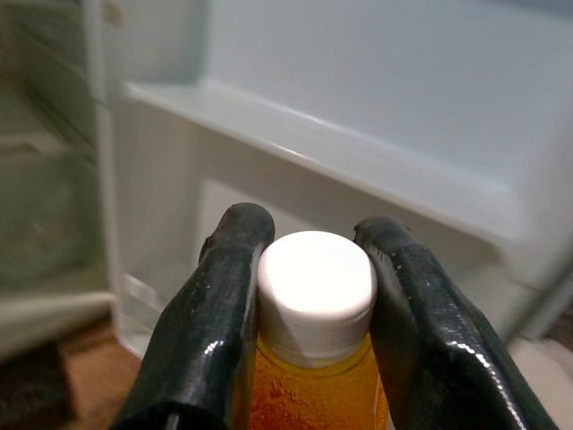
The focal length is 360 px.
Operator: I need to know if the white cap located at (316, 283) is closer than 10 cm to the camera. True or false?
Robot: true
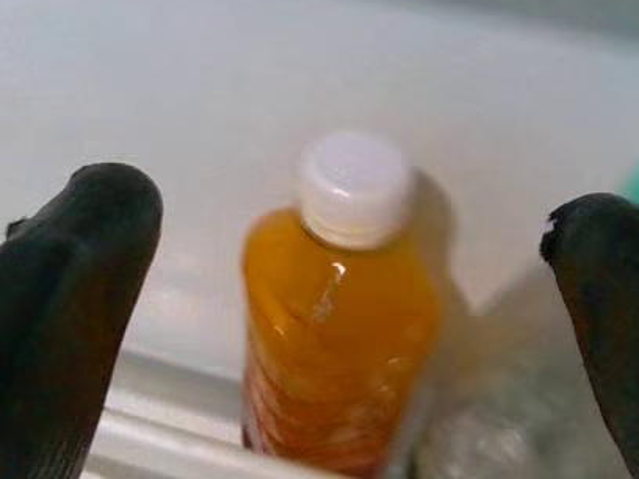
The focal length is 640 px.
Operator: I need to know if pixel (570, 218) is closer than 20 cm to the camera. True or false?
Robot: true
